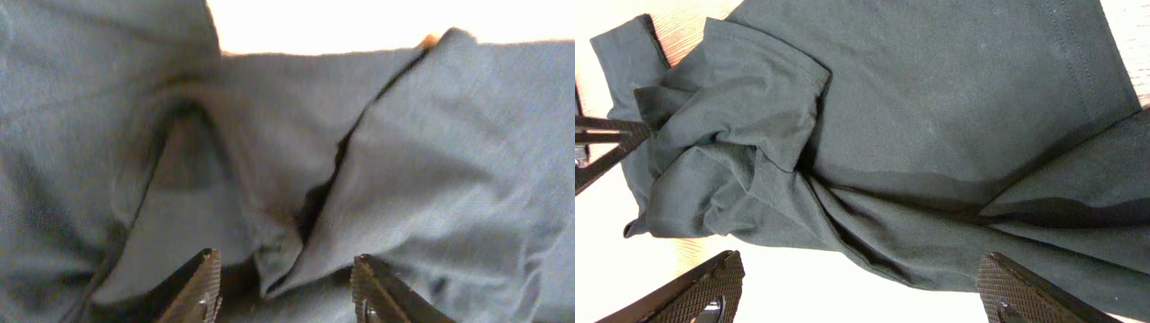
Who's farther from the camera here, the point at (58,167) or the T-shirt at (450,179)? The T-shirt at (450,179) is the more distant one.
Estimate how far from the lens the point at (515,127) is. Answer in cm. About 17.6 cm.
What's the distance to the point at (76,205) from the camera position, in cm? About 13.9 cm from the camera.
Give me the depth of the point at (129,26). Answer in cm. It's roughly 12.7 cm from the lens.
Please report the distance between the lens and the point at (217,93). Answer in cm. About 14.0 cm.
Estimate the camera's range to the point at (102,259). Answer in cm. Around 14.9 cm.
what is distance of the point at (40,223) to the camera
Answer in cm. Around 13.8 cm.
